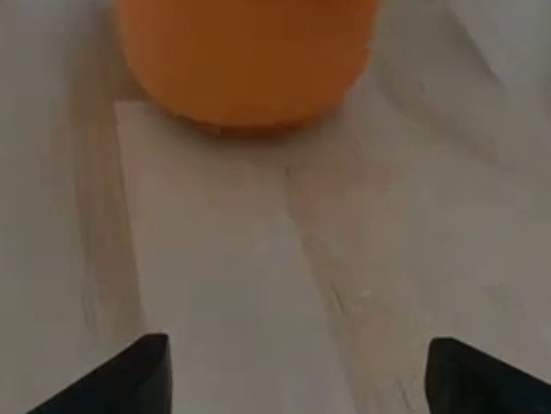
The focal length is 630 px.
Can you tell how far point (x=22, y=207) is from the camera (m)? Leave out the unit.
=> 0.171
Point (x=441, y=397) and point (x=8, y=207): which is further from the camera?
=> point (x=8, y=207)
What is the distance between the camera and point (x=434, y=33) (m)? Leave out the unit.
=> 0.250
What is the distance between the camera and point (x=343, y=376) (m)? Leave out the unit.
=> 0.148
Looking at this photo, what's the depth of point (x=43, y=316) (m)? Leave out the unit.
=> 0.149
